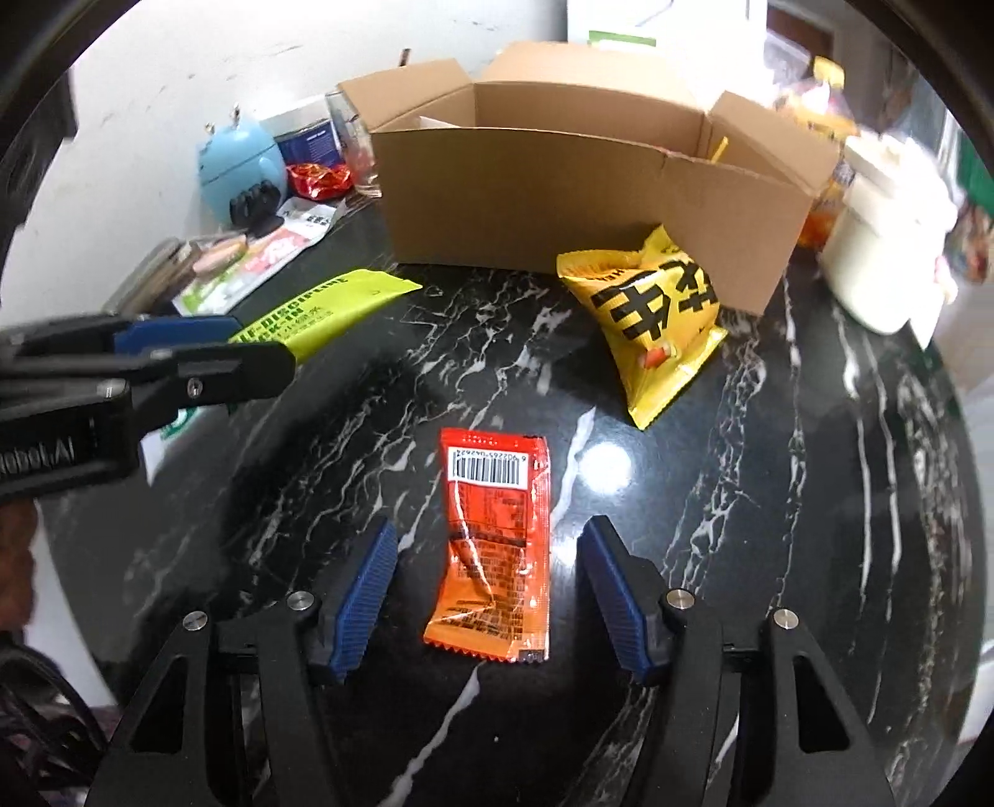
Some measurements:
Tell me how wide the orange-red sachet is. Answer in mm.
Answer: 34 mm
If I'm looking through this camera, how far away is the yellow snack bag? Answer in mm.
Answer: 133 mm
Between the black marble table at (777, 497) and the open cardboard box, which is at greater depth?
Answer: the open cardboard box
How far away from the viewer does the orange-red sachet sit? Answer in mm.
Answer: 118 mm
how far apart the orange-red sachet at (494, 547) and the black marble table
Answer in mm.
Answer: 119 mm
